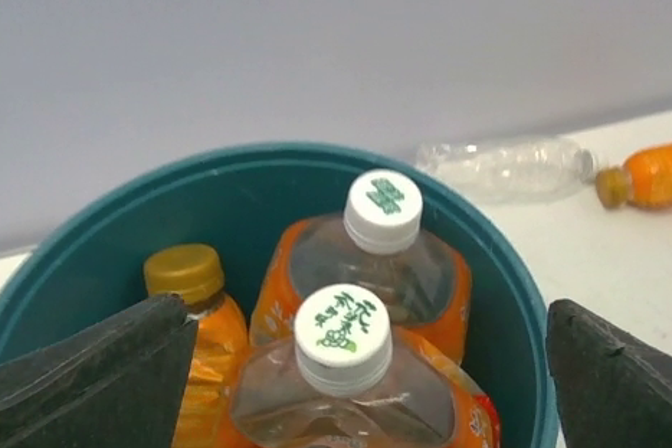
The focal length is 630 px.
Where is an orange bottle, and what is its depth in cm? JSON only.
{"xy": [666, 176], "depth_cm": 63.4}
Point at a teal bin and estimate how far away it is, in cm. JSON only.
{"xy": [222, 200], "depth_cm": 34.0}
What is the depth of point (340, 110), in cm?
62.2
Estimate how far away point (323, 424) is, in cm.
20.9
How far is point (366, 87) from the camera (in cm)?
60.9
